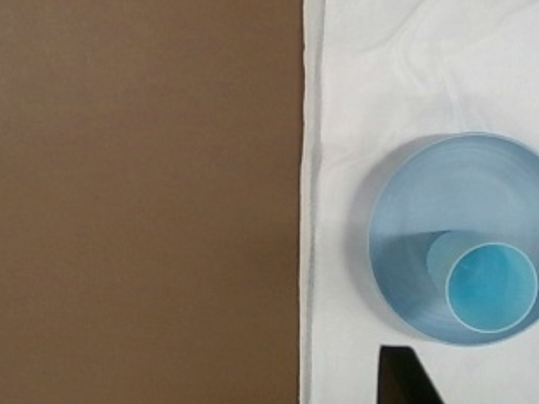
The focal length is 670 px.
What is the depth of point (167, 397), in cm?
63.6
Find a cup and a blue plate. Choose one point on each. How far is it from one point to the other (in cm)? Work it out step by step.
Cup: pixel (484, 278), depth ≈ 59.5 cm
Blue plate: pixel (477, 182), depth ≈ 62.9 cm
Offset in the image plane ≈ 8.2 cm
Depth offset = 62.9 - 59.5 = 3.4 cm
Distance = √(offset in the image plane² + depth offset²) = √(8.2² + 3.4²) = 8.9 cm
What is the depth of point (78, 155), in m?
0.622
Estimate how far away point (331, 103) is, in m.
0.625
